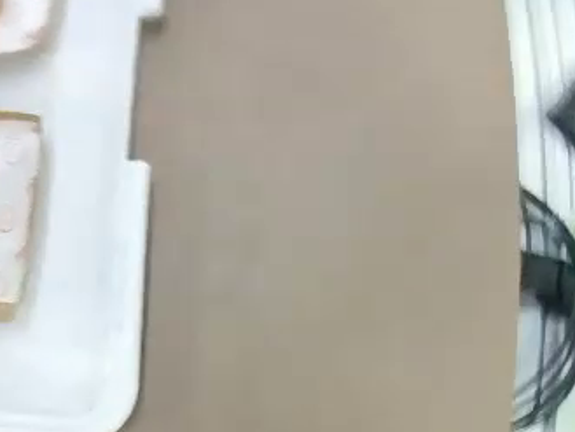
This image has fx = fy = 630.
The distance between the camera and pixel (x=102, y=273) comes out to 38.2 cm.
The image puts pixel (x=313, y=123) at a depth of 41.4 cm.
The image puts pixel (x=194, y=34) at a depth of 41.7 cm.
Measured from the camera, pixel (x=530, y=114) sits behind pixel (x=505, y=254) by 17.0 cm.
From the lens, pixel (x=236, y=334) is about 39.1 cm away.
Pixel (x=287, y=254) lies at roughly 40.0 cm from the camera.
